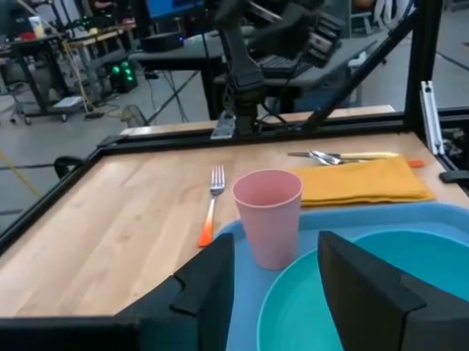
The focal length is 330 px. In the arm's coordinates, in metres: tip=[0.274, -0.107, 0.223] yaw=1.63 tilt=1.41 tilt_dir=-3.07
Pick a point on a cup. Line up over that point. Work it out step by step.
Cup: at (268, 218)
Where the gripper would land: below the image
Error right in the image ≈ 0.008 m
Error up in the image ≈ 0.213 m
Image right, in the arm's axes = (cos(yaw), sin(yaw)) = (cos(1.63), sin(1.63)) = (-0.059, 0.998)
Image up, in the arm's axes = (-sin(yaw), cos(yaw)) = (-0.998, -0.059)
Move = error right * image right + error up * image up = 0.008 * (-0.059, 0.998) + 0.213 * (-0.998, -0.059) = (-0.213, -0.005) m
Goal = tip + move = (0.274, -0.107) + (-0.213, -0.005) = (0.061, -0.112) m
Distance to move = sqrt((-0.213)^2 + (-0.005)^2) = 0.213 m
Lined up before moving (within 0.02 m)? 0.213 >= 0.02, so no
